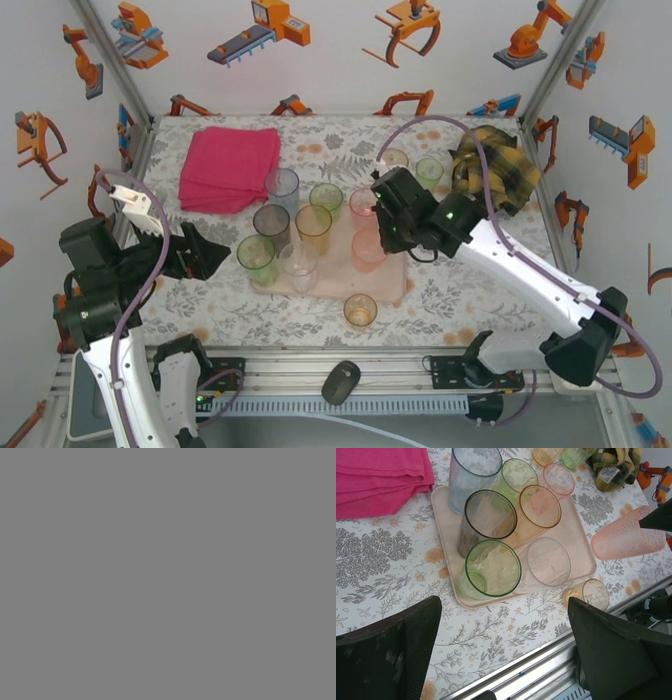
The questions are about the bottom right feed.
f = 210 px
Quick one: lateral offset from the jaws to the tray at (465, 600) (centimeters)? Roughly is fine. Close to 7 cm to the left.
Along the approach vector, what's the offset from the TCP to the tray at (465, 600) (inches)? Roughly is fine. About 5 in along the axis.
